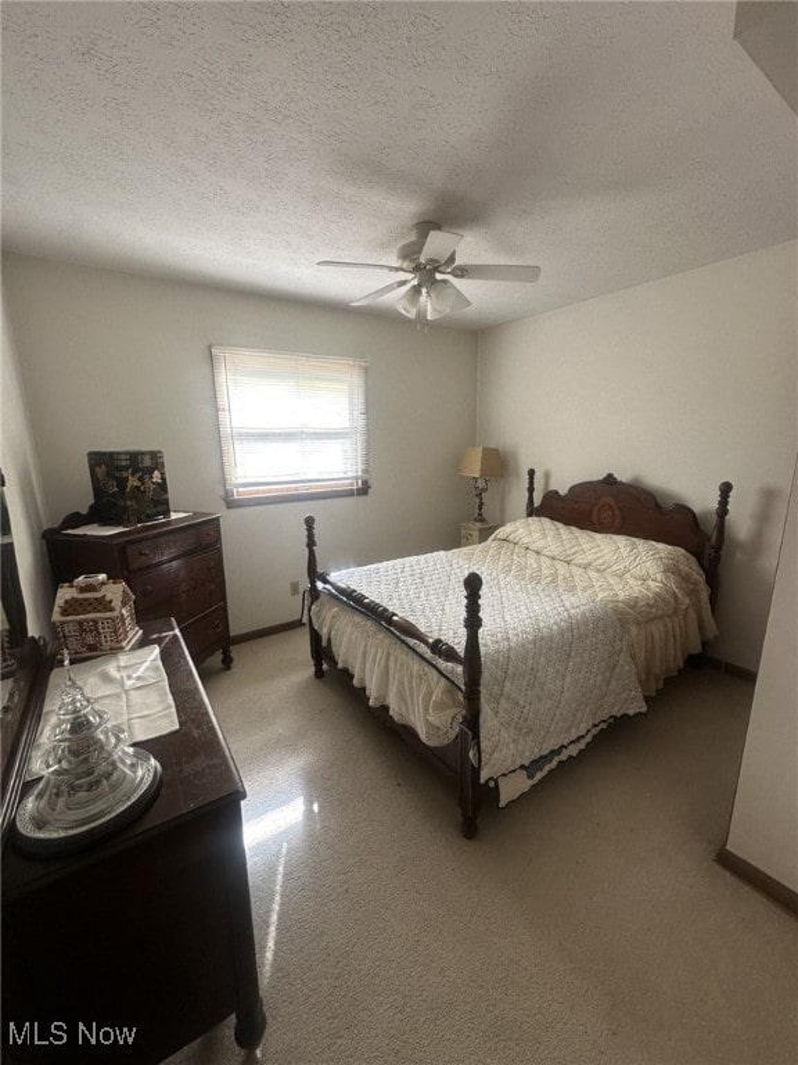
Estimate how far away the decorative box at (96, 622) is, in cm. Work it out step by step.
Edges: (51, 617), (136, 617)
Physical size: about 29.3 cm
Apparent size = 136 - 51 = 85 px
Focal length: about 430 px
Depth = focal length * physical size / apparent size = 430 * 29.3 / 85 = 148.2 cm
